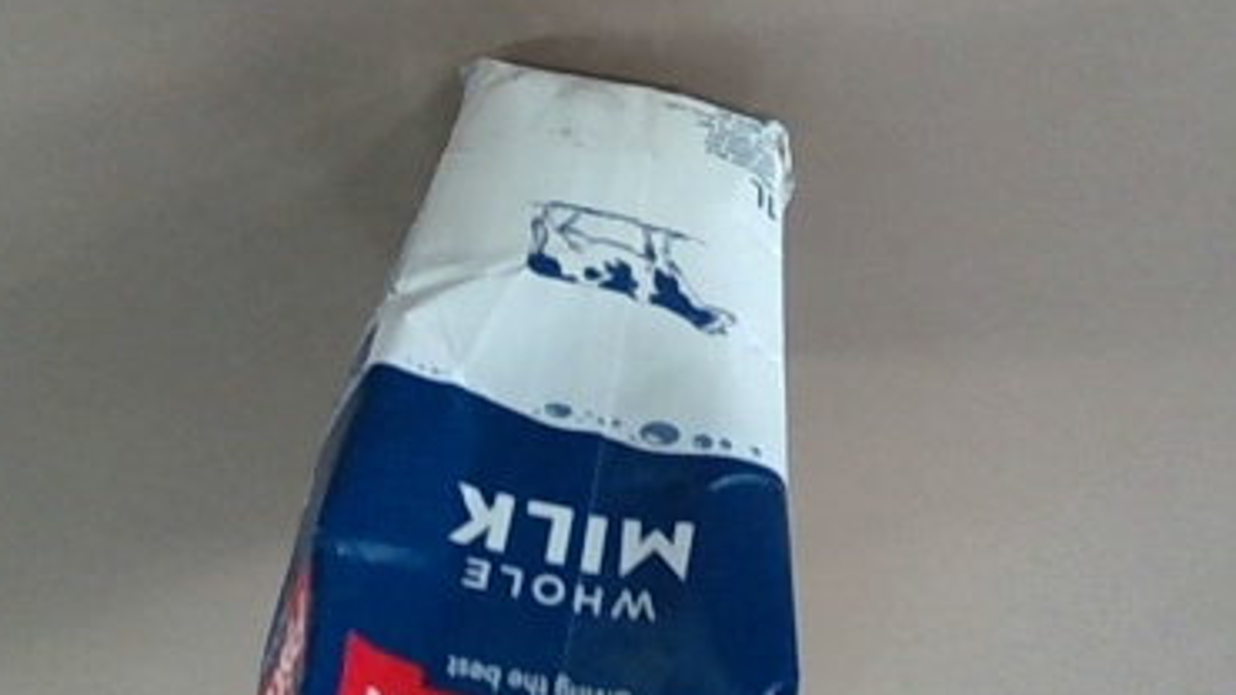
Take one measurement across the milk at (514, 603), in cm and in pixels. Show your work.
True span ≈ 7.2 cm
Opposite edges: (289, 575), (796, 640)
Span in pixels = √((796 - 289)² + (640 - 575)²) = 511 px
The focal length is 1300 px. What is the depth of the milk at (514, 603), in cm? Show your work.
Depth = focal length × true span / span in pixels = 1300 × 7.2 / 511 = 18.3 cm
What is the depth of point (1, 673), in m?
0.401
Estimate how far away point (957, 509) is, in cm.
37.0
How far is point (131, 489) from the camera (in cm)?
36.1
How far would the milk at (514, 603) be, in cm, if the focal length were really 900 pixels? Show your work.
Depth = focal length × true span / span in pixels = 900 × 7.2 / 511 = 12.7 cm
